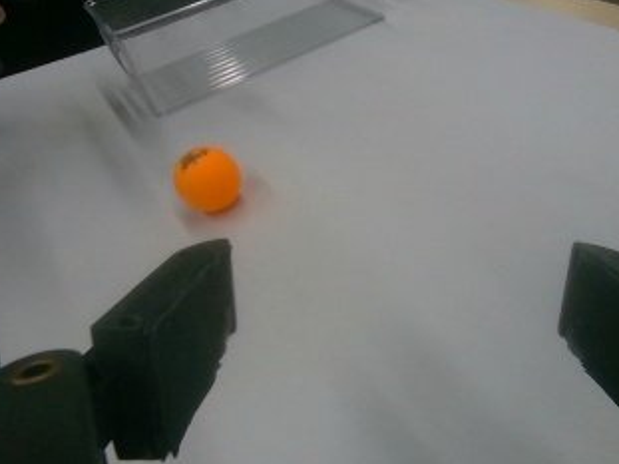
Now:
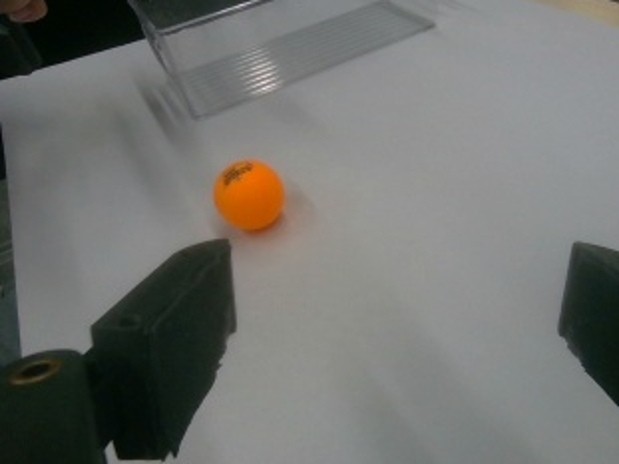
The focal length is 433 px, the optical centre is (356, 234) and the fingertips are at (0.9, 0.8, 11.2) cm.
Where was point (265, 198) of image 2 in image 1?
[222, 180]
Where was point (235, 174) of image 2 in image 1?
[192, 158]
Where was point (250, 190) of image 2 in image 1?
[207, 173]
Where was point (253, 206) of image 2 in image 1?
[211, 188]
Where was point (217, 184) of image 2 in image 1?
[176, 169]
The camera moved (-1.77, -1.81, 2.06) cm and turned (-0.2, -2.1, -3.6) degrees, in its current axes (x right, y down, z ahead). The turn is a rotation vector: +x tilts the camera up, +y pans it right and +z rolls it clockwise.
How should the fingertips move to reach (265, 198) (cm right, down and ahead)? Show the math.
In image 1: (222, 180)
Lens distortion: small
Without the rotation = (222, 180) rotated by (0.2, 2.1, 3.6) degrees = (243, 171)
Disparity in y = 171 - 198 = -27 px
Pixels from centre = 171 - 234 = -63 px
Depth = (focal length × move down - pixels from centre × move ahead) / disparity = (433 × (-1.81) - (-63) × 2.06) / (-27) = (-783.73 - (-129.78)) / (-27) = -653.95 / (-27) = 24.2 cm
Right of the camera = (x - centre x) × depth / focal length = (265 - 356) × 24.2 / 433 = -5.1 cm
Down from the camera = (y - centre y) × depth / focal length = (198 - 234) × 24.2 / 433 = -2.0 cm
Offset = (right, down, depth) - fingertips = (-5.1, -2.0, 24.2) - (0.9, 0.8, 11.2) = (-6.0, -2.8, 13.0) cm
Would the fingertips close on that exact spot? no
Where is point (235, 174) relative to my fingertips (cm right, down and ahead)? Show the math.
In image 1: (192, 158)
Lens distortion: small
Without the rotation = (192, 158) rotated by (0.2, 2.1, 3.6) degrees = (215, 148)
Disparity in y = 148 - 174 = -26 px
Pixels from centre = 148 - 234 = -86 px
Depth = (focal length × move down - pixels from centre × move ahead) / disparity = (433 × (-1.81) - (-86) × 2.06) / (-26) = (-783.73 - (-177.16)) / (-26) = -606.57 / (-26) = 23.3 cm
Right of the camera = (x - centre x) × depth / focal length = (235 - 356) × 23.3 / 433 = -6.5 cm
Down from the camera = (y - centre y) × depth / focal length = (174 - 234) × 23.3 / 433 = -3.2 cm
Offset = (right, down, depth) - fingertips = (-6.5, -3.2, 23.3) - (0.9, 0.8, 11.2) = (-7.4, -4.0, 12.1) cm
Would the fingertips close on that exact spot? no
